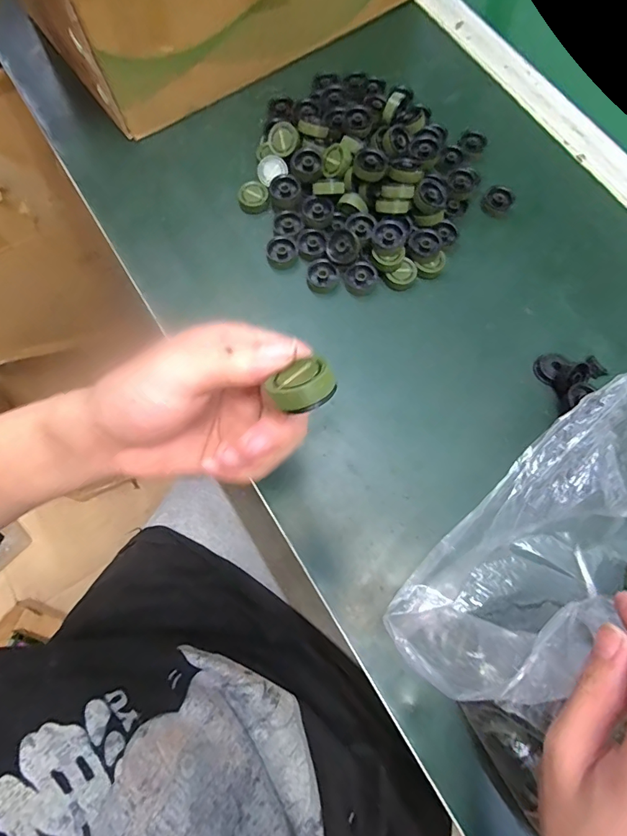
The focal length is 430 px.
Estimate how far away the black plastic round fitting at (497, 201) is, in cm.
36.7
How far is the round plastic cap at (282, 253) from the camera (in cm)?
35.5
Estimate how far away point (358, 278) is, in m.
0.341
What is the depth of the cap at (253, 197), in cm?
37.0
